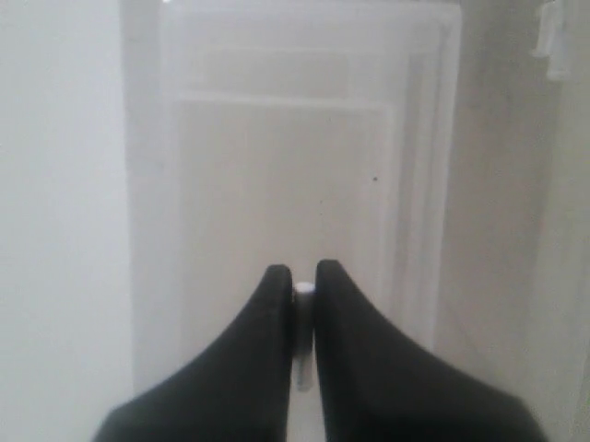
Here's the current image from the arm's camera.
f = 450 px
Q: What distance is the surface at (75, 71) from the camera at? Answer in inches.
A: 6.2 in
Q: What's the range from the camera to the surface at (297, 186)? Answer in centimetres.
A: 16.3 cm
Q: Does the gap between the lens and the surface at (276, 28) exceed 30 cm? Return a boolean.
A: false
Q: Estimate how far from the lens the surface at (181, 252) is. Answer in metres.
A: 0.169 m
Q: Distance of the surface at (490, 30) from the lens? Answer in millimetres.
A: 152 mm
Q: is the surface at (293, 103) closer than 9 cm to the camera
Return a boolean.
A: false
